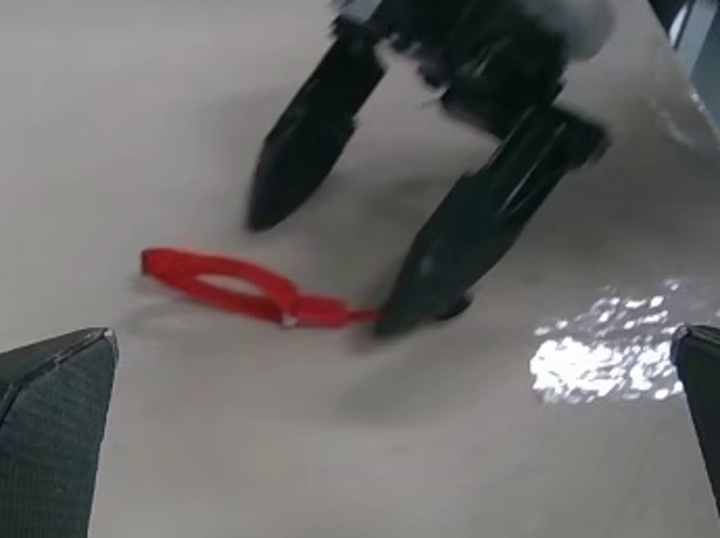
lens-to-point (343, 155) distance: 0.306 meters
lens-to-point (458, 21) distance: 0.241 meters
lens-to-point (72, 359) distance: 0.086 meters
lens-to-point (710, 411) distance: 0.092 meters
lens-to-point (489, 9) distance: 0.235 meters
